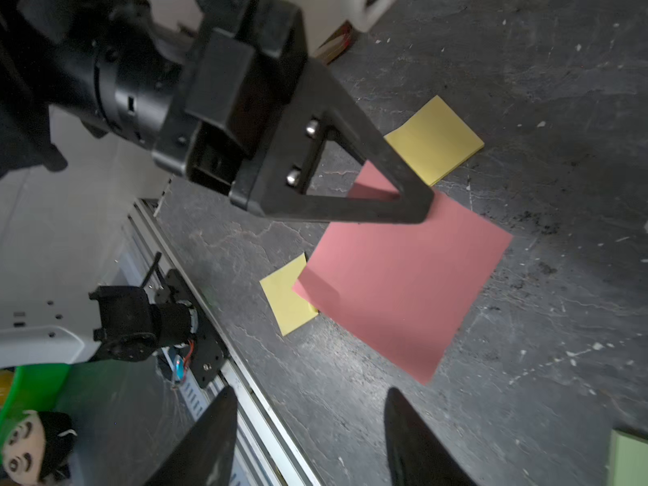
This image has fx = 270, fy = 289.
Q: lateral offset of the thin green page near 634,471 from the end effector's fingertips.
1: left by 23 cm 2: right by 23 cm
2
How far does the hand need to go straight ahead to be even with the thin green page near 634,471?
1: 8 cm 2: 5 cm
2
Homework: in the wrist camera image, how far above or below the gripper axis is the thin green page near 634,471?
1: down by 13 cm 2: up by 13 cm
1
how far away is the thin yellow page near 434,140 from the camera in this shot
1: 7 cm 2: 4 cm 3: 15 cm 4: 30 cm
4
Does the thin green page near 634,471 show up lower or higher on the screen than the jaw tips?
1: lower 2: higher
1
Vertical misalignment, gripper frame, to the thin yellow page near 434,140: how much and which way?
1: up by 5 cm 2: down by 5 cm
1
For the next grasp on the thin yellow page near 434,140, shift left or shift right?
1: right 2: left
1
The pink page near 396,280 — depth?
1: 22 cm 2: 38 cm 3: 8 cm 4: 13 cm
4
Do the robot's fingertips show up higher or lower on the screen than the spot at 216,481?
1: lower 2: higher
2
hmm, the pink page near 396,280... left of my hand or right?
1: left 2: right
2
